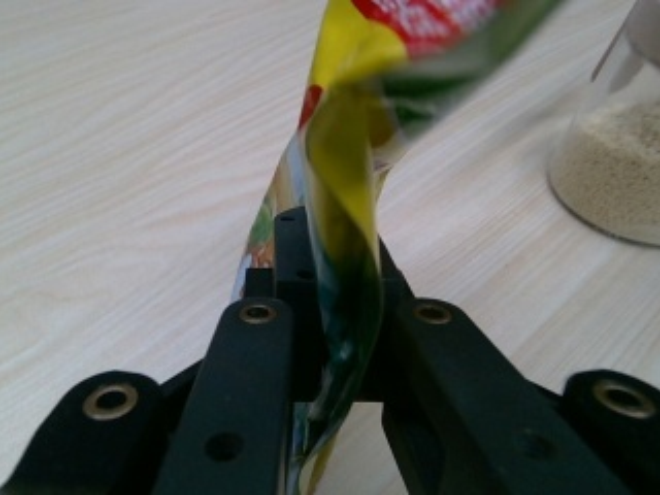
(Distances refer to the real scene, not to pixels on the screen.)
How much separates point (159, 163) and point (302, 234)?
0.168 metres

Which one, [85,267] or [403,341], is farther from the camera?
[85,267]

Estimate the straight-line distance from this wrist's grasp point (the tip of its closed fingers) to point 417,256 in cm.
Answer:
10.5

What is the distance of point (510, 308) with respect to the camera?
19.5 cm

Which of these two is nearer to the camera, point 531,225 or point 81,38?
point 531,225

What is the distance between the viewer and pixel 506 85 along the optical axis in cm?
30.5

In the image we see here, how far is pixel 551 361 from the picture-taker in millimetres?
180

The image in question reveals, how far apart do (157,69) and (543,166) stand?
0.825 ft

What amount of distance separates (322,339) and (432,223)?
0.150 m

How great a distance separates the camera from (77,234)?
0.668 feet

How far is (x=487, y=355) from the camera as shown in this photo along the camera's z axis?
0.068 m

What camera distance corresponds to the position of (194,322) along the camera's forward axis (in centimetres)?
17.9

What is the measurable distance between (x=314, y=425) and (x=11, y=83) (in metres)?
0.320

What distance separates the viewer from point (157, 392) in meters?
0.061

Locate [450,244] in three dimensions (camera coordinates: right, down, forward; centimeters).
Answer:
(5.6, -0.1, 21.5)

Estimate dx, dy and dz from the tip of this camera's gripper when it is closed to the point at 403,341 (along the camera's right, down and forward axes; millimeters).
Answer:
(12, 13, -38)

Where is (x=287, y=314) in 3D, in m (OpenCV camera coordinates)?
(-0.007, 0.011, 0.075)

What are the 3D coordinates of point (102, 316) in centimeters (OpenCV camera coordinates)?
(-9.5, 2.9, 17.8)

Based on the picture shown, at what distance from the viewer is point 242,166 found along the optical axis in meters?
0.241

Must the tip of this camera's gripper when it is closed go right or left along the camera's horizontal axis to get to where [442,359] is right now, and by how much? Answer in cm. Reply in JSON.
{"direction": "right", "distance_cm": 1.7}

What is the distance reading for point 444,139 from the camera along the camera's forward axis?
0.869ft

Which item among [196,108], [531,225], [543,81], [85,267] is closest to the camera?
[85,267]

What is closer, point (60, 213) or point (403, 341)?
point (403, 341)

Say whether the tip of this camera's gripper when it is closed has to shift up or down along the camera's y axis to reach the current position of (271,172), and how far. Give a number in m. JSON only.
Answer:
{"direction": "up", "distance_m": 0.042}

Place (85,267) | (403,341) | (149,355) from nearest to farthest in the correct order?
(403,341), (149,355), (85,267)

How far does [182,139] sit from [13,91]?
0.428 ft
